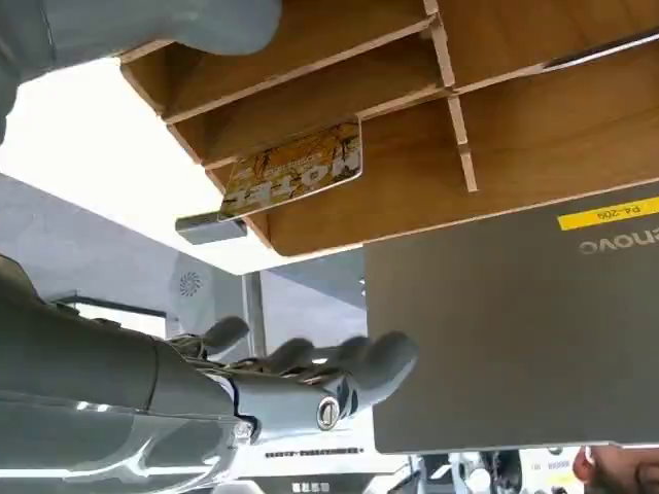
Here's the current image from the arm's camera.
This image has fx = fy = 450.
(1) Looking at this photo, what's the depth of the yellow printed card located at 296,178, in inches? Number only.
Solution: 6.2
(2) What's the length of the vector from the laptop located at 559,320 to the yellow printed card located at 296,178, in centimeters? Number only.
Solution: 21.2
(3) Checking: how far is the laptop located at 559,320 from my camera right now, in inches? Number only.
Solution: 11.2
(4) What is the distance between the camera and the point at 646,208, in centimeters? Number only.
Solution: 30.7
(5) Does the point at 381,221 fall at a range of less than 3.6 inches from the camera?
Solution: nope
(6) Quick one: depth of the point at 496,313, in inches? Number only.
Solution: 11.9
